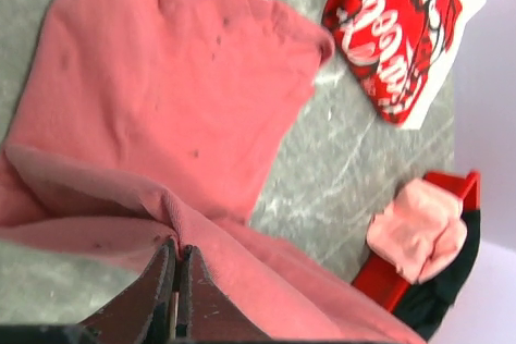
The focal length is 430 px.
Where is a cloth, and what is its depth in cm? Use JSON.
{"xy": [420, 231], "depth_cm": 64.4}
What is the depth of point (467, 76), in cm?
66.9
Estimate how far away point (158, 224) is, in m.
0.181
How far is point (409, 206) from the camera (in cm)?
66.2
